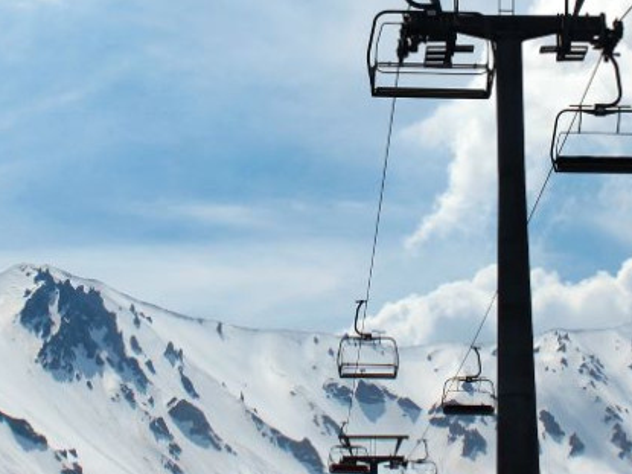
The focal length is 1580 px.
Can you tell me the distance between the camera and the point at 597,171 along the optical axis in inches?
1111

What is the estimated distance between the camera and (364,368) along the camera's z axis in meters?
48.4

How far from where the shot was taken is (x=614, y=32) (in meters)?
29.2

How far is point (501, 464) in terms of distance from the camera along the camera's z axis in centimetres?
2987

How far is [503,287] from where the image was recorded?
29251mm

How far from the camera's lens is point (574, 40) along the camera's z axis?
96.9 feet
